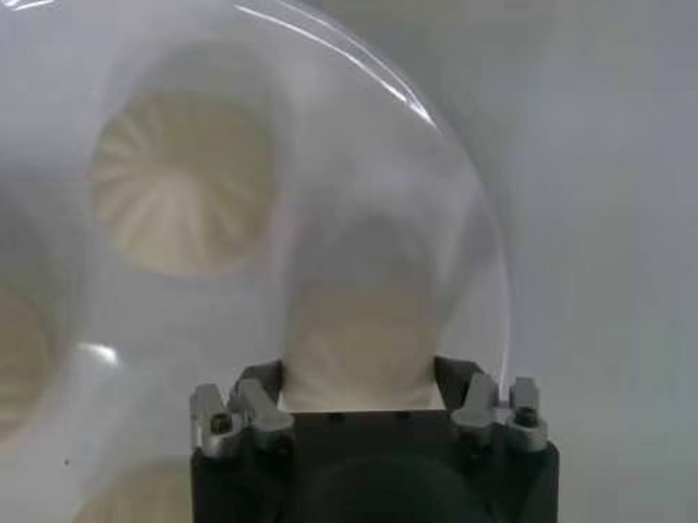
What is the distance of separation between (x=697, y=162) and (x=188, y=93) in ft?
0.988

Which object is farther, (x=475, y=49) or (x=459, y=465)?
(x=475, y=49)

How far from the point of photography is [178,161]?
191mm

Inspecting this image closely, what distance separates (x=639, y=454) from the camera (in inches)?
11.40

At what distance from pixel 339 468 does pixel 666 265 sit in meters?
0.260

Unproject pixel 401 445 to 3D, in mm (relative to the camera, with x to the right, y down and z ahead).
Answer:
(17, 58, 147)

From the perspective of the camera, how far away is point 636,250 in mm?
284

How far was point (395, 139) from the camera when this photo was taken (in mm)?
231

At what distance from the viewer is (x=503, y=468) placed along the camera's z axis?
0.140 metres

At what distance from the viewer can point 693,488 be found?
0.983 feet

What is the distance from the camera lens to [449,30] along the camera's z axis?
0.255 metres

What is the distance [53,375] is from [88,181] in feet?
0.299

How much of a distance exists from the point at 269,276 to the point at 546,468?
14.9 centimetres

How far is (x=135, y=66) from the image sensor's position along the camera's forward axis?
20.8 cm

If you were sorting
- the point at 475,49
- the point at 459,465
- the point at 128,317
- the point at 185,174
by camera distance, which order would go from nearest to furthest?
the point at 459,465 < the point at 185,174 < the point at 128,317 < the point at 475,49

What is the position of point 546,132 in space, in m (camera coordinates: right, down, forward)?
(0.113, -0.074, 0.269)

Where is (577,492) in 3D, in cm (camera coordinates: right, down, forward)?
(14.0, 14.1, 28.1)

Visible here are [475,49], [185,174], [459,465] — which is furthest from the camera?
[475,49]

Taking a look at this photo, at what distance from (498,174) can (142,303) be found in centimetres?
19.9

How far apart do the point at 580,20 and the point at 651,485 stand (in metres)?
0.288

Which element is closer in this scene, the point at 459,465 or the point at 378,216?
the point at 459,465

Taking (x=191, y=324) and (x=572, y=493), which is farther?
(x=572, y=493)

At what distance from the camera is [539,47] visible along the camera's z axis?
0.873 feet
